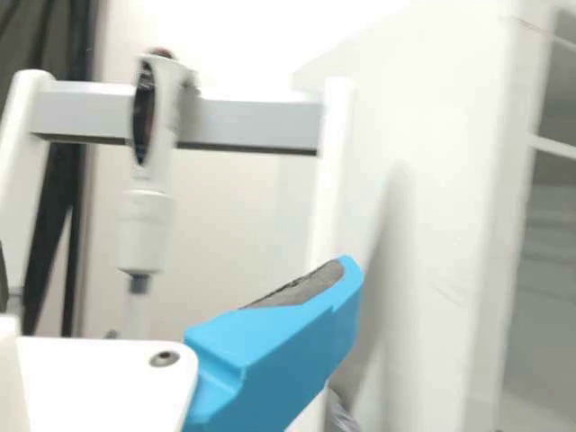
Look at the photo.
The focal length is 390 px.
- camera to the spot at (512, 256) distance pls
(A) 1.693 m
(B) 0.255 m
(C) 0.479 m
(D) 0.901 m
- B
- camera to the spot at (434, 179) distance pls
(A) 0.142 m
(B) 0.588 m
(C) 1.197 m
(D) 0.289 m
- D
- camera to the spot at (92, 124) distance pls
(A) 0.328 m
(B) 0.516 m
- A
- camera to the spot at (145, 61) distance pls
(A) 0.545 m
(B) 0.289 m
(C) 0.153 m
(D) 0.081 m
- B
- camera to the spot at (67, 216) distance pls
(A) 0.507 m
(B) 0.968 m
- B
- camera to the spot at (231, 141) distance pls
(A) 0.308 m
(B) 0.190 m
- A
